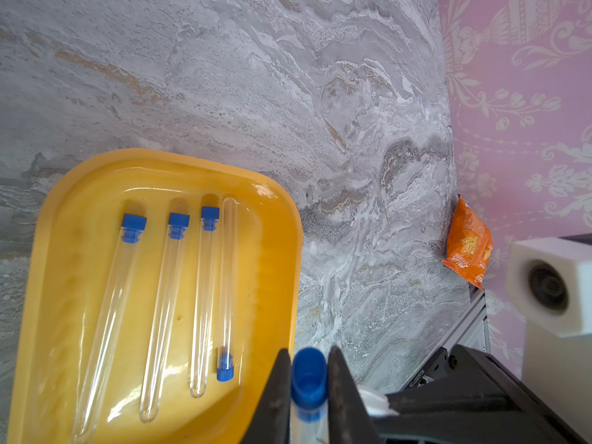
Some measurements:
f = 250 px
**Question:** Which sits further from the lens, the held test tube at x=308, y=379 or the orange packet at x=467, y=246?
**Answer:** the orange packet

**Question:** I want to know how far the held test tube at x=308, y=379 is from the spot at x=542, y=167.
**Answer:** 60.9 cm

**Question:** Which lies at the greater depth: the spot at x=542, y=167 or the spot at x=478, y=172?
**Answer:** the spot at x=478, y=172

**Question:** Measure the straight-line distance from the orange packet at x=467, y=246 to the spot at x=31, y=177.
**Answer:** 57.5 cm

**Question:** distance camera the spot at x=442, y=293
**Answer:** 48.5 cm

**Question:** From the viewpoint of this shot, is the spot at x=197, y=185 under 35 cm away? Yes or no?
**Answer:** yes

